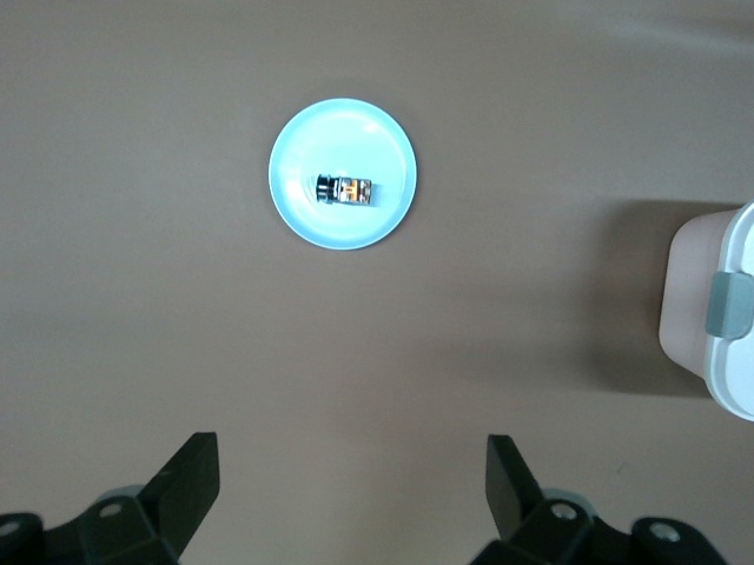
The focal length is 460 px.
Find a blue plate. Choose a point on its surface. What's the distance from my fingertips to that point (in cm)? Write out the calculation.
Where the fingertips would meet: at (352, 460), depth ≈ 16.4 cm
Blue plate: at (338, 135), depth ≈ 57.8 cm
Ahead = object depth - fingertip depth = 57.8 - 16.4 = 41.4 cm
Right of the fingertips ≈ -4.3 cm
Down from the fingertips ≈ -25.5 cm
Distance = sqrt(ahead^2 + right^2 + down^2) = sqrt(41.4^2 + (-4.3)^2 + (-25.5)^2) = 48.8 cm
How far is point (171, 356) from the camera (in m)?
0.623
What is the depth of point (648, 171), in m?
0.577
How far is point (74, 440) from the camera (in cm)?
64.1
